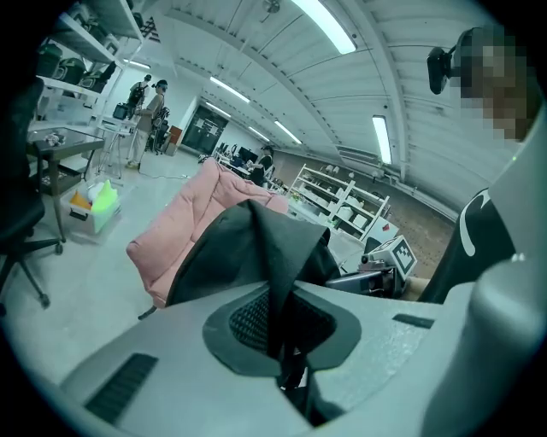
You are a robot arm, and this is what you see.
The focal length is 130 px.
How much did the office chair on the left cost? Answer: Can't tell from the photo.
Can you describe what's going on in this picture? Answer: A fisheye view shows a large workshop-like room with a pink padded seat draped with dark fabric in front, shelves and desks around it, and a few people in the background.
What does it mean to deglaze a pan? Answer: Loosening browned bits with liquid.
Give me the depth of the spot at pixel (307, 163). Answer: 476 cm
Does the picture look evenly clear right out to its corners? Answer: No, the wide-angle view is strongly curved and the corners fade to black.
